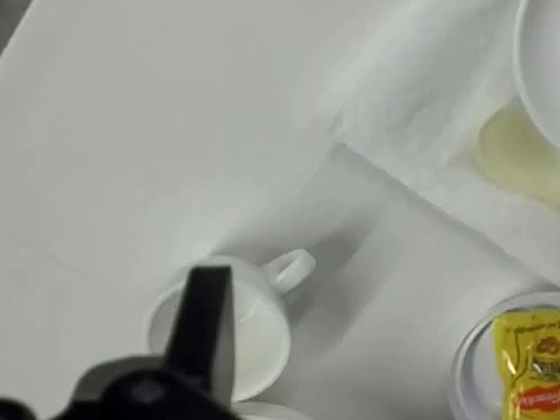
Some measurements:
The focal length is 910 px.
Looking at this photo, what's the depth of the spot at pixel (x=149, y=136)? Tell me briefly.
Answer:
Somewhere near 40.8 cm.
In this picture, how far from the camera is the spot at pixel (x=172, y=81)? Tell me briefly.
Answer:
I'd estimate 39.8 cm.
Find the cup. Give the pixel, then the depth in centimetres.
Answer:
(x=258, y=333), 41.7 cm
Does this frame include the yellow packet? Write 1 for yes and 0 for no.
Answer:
1
